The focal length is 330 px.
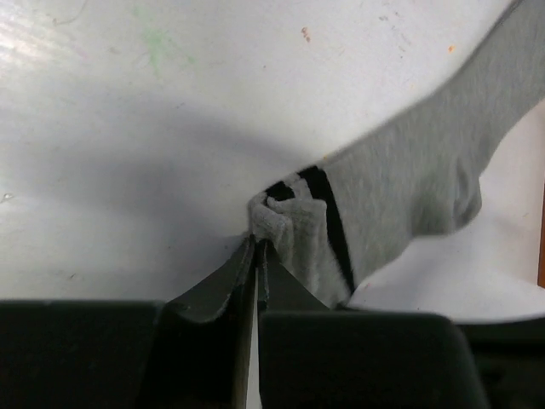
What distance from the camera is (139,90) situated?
0.113 m

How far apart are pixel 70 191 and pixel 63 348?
9.4cm

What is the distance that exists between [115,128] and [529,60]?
0.278 metres

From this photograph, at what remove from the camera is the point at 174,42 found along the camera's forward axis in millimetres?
115

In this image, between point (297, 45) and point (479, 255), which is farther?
point (479, 255)

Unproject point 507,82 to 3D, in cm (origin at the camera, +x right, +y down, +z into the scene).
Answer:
(16.4, -8.6, 22.9)

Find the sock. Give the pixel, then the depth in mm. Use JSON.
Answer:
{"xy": [400, 188], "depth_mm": 196}

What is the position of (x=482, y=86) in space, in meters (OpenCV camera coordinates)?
(0.138, -0.079, 0.216)

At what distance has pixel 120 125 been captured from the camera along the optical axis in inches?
4.43

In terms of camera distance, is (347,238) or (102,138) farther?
(347,238)

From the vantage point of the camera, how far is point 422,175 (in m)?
0.204

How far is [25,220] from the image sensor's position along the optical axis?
0.105 metres

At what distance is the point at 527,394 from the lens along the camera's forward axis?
0.112 m

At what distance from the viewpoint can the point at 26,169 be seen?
0.102 m

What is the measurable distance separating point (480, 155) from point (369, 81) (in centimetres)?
12.6

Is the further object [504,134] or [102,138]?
[504,134]

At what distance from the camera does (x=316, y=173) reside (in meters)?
0.162

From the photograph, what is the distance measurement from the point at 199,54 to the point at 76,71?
41mm
